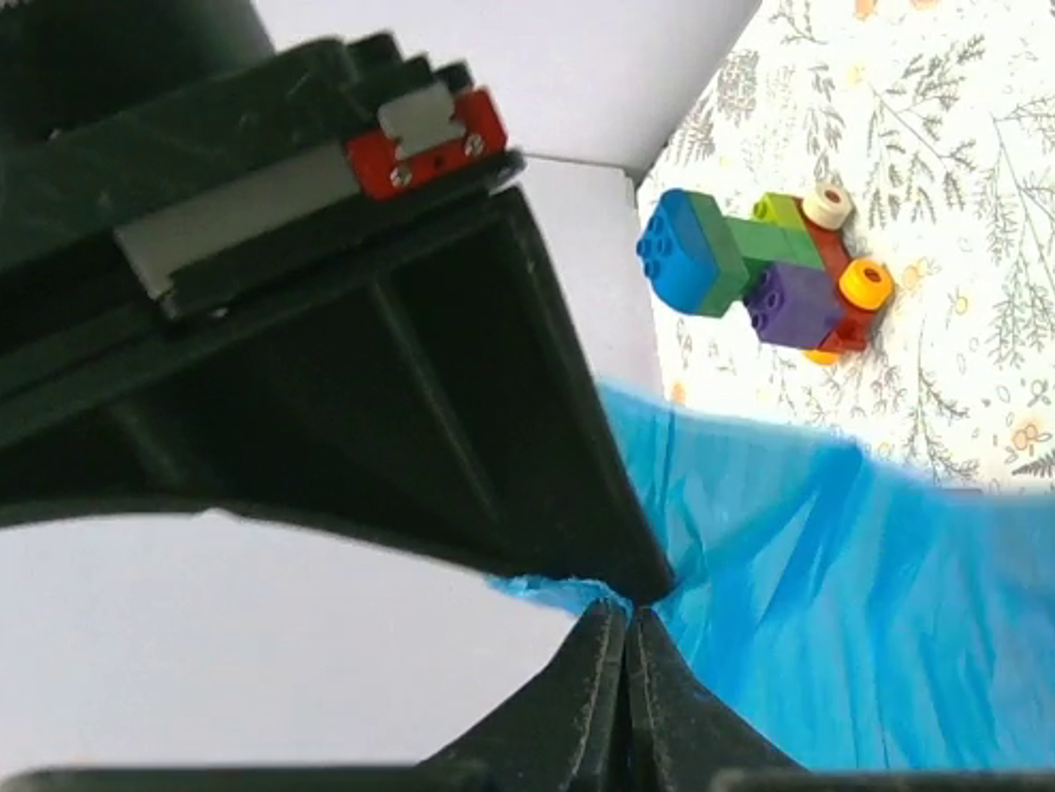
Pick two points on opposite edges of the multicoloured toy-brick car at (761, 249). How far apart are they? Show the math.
Actual size ≈ 13.7 cm
Opposite edges: (653, 211), (891, 296)
Size in pixels = √((891 − 653)² + (296 − 211)²) = 253 px
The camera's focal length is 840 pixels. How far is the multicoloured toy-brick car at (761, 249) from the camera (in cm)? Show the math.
Distance from the camera = focal length × actual size / size in pixels = 840 × 13.7 / 253 = 45.5 cm
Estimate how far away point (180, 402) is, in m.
0.118
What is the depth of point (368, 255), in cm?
11.4
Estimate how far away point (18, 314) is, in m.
0.104
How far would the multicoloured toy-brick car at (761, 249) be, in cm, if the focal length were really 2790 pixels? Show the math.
Distance from the camera = focal length × actual size / size in pixels = 2790 × 13.7 / 253 = 151.1 cm
